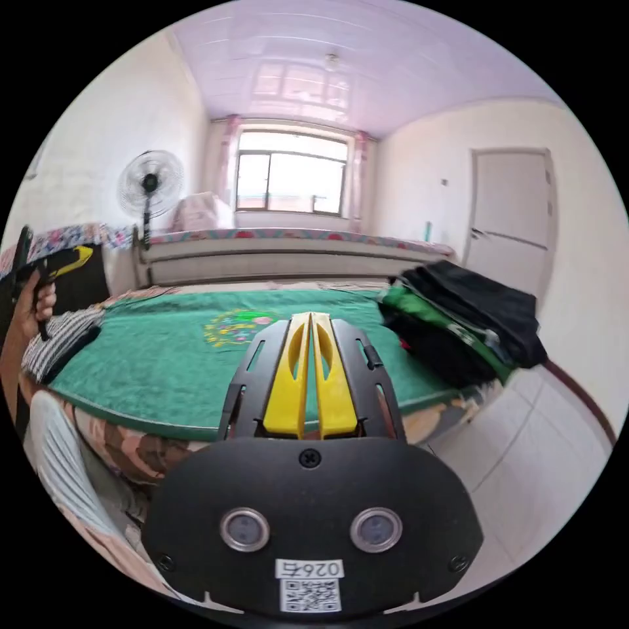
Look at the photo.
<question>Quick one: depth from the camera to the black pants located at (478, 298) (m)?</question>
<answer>The depth is 0.47 meters.</answer>
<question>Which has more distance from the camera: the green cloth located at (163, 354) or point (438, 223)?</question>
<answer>Point (438, 223) is farther.</answer>
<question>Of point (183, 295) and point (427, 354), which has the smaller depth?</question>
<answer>Should be point (427, 354).</answer>
